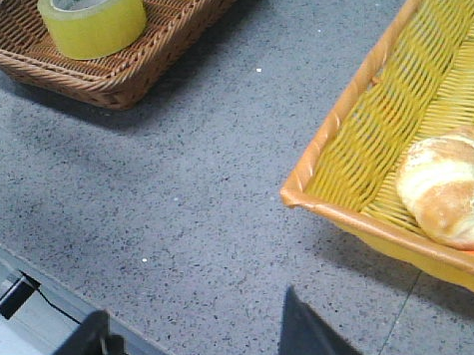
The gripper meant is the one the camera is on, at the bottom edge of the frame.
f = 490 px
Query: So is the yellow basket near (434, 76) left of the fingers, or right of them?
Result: right
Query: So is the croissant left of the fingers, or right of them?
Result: right
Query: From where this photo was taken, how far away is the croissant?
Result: 307 mm
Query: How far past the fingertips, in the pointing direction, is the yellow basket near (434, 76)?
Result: 340 mm
